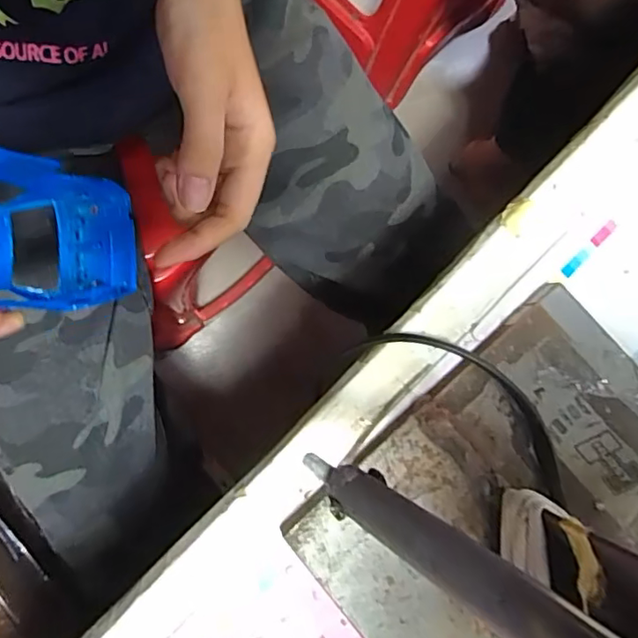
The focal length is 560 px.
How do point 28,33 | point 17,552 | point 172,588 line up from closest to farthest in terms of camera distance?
point 172,588 < point 28,33 < point 17,552

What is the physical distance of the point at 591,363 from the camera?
244 millimetres

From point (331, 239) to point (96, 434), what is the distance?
0.239m

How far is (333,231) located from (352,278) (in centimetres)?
5.5

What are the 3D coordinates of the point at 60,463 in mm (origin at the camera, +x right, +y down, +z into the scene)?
(-189, 102, 397)

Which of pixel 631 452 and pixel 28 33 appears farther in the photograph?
pixel 28 33

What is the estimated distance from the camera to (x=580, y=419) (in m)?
0.241

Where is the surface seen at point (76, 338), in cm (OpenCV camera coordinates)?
(-18.1, 1.3, 39.5)

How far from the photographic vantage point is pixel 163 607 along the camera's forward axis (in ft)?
0.726

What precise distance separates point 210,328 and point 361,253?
1.791ft

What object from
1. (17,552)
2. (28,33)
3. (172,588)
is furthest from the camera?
(17,552)

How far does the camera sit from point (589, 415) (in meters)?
0.242

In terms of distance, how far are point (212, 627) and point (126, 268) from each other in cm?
14.1

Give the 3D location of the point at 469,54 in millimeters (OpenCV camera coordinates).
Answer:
(285, -519, 1070)

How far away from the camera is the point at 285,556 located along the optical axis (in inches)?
9.09

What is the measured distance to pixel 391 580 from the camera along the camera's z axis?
0.227 meters

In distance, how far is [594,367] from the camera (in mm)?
244

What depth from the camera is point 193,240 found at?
0.233 m

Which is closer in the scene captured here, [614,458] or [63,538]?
[614,458]

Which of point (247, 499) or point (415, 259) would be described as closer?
point (247, 499)

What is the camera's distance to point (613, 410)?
9.57 inches

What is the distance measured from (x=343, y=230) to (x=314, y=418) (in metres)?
0.246

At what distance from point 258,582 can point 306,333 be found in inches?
29.04
